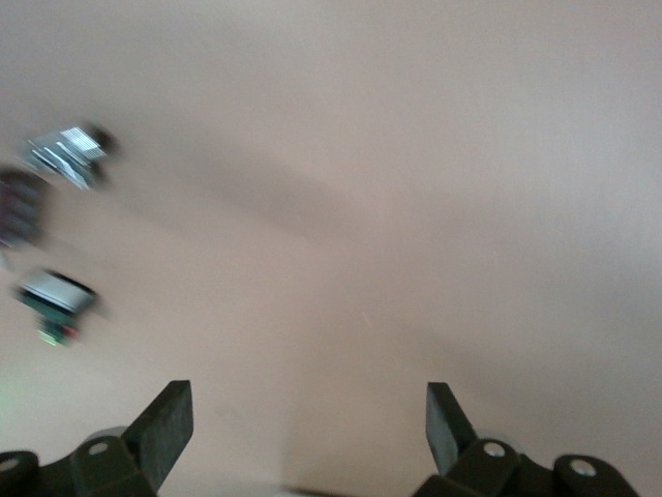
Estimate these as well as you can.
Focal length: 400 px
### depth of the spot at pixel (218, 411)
Approx. 15.3 inches.

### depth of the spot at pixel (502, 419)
Approx. 13.8 inches.

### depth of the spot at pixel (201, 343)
Approx. 14.3 inches.

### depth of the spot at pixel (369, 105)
Approx. 10.7 inches.

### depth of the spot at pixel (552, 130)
Approx. 10.3 inches.

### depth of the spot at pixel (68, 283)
Approx. 13.8 inches.

